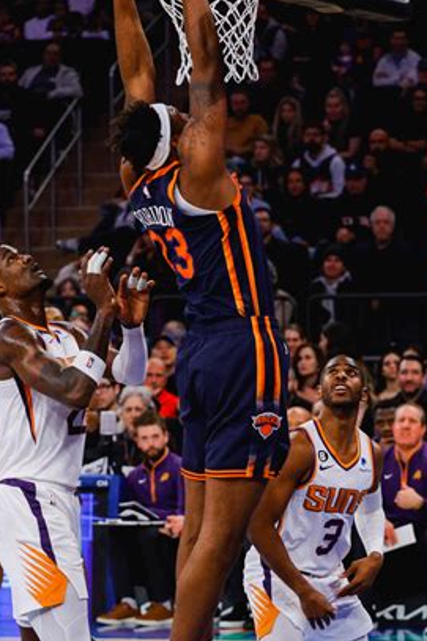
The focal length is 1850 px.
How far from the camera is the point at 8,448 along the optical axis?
23.4ft

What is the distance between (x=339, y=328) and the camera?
14.6 meters

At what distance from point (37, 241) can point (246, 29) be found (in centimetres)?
1220

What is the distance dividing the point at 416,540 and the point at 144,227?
647 centimetres

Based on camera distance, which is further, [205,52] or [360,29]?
[360,29]

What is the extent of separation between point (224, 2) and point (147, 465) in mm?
5887

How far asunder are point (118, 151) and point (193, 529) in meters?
1.41

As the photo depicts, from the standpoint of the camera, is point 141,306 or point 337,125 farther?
point 337,125

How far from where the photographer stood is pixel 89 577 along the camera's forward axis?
515 inches

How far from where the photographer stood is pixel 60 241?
1862cm

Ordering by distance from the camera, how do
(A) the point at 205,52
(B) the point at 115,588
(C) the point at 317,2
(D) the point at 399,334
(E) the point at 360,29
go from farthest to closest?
(E) the point at 360,29
(D) the point at 399,334
(B) the point at 115,588
(C) the point at 317,2
(A) the point at 205,52

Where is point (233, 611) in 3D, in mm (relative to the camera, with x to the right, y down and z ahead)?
(148, 2107, 13322)

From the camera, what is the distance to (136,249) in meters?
16.9

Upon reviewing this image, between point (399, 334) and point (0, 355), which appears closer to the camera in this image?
point (0, 355)

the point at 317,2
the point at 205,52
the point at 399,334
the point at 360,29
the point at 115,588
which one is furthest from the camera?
the point at 360,29

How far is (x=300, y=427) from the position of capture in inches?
310

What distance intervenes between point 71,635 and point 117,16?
91.5 inches

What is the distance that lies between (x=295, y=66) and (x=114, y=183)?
256cm

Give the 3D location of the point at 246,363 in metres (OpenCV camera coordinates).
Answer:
(0.12, 0.15, 6.61)

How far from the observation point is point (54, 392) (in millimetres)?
6829

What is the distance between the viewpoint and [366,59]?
1840 centimetres

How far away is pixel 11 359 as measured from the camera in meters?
6.95

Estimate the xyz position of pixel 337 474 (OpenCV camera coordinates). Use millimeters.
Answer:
(518, 643, 7679)
